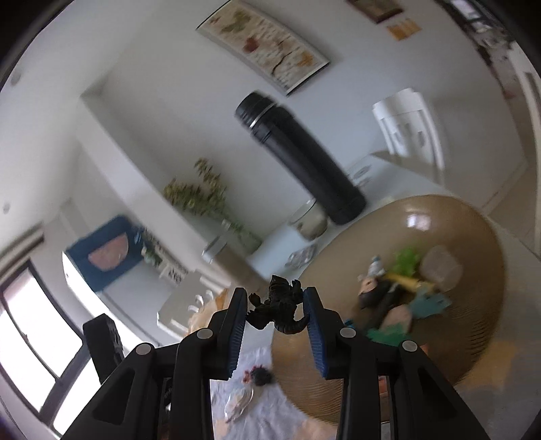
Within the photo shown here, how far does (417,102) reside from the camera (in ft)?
1.070

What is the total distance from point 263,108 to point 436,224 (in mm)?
419

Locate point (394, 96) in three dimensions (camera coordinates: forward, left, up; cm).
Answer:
(41.1, -34.6, 40.6)

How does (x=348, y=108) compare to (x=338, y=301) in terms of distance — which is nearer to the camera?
(x=338, y=301)

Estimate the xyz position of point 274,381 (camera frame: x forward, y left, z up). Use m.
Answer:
(0.268, -0.003, -0.216)

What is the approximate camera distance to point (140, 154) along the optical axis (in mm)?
885

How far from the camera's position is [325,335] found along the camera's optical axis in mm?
78

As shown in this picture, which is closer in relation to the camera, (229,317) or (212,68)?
(229,317)

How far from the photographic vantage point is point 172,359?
6.6 cm

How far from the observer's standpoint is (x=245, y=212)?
3.373 feet

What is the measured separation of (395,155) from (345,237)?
599 mm

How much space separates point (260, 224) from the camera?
3.452 ft

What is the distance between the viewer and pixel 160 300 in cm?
112.2

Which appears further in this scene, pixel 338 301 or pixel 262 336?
pixel 262 336

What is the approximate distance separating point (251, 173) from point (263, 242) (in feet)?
1.109

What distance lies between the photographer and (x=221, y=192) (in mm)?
979

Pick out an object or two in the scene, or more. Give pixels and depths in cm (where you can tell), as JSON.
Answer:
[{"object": "small black figurine", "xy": [276, 306], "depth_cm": 11.4}, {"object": "bowl", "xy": [473, 325]}]

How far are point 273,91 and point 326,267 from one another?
2.704 ft
